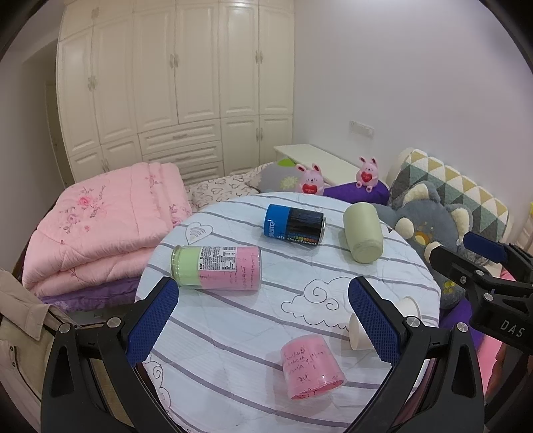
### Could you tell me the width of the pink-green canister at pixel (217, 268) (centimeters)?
Around 6.3 cm across.

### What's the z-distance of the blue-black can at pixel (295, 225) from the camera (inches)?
I'd estimate 14.4 in.

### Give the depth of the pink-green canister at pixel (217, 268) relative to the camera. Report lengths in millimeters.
The depth is 273 mm.

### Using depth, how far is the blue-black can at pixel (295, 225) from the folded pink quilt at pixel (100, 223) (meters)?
0.817 m or so.

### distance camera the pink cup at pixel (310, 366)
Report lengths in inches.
That's 6.2 in.

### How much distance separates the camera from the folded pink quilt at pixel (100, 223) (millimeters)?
Approximately 684 mm.

